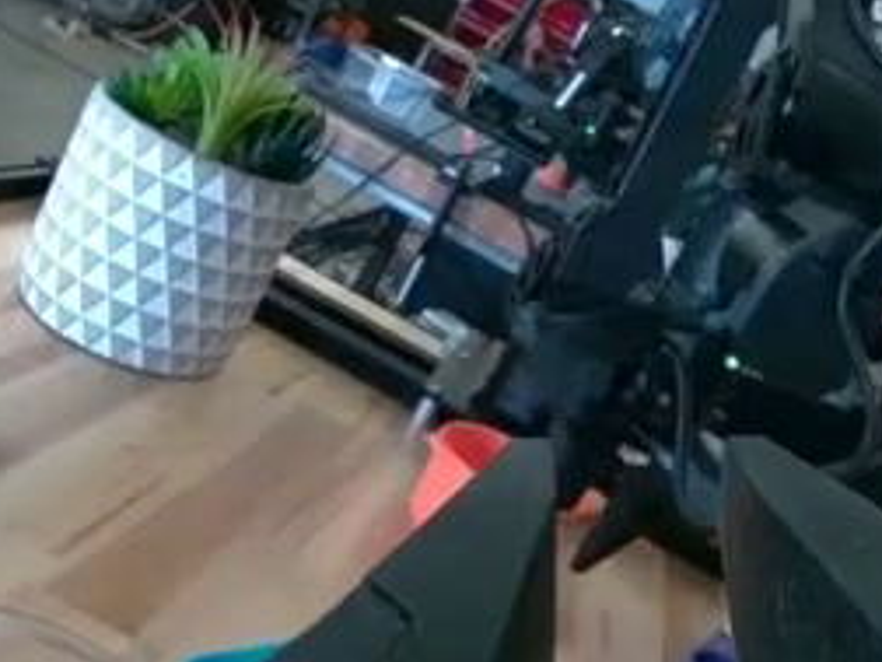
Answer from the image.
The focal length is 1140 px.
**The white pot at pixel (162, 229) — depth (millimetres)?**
597

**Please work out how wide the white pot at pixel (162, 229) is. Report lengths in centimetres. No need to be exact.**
12

